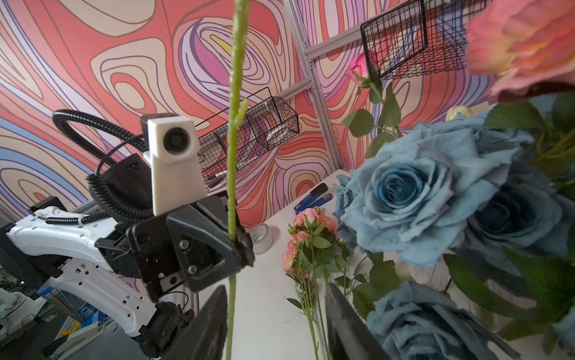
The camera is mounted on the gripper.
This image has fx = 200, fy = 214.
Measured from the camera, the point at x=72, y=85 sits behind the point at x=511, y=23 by 443 mm.
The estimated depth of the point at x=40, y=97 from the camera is 513 mm.
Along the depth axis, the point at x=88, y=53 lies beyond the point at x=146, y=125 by 353 mm.
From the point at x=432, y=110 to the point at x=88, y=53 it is 887 mm.
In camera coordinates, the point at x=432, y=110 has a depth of 492 mm.
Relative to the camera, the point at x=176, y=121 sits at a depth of 172 mm.
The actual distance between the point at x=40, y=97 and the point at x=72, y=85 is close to 77 mm.
